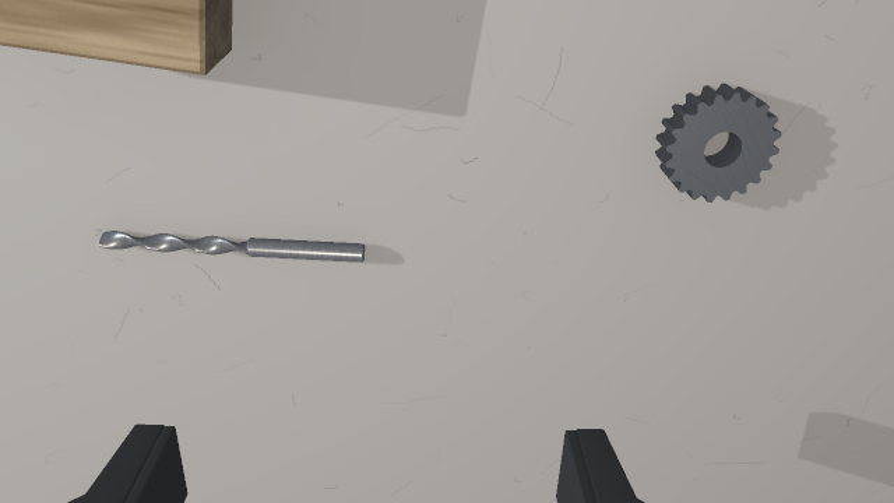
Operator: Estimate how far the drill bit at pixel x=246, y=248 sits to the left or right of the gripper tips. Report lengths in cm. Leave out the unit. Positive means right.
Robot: -4.4
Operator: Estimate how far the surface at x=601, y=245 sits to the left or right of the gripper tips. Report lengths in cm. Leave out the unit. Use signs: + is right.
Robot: 6.8
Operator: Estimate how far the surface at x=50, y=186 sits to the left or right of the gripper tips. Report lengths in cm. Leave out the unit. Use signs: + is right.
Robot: -10.0
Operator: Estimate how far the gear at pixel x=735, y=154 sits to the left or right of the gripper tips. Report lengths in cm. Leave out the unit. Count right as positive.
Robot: 10.2
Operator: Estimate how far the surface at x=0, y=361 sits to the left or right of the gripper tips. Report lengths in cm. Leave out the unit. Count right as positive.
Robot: -13.4
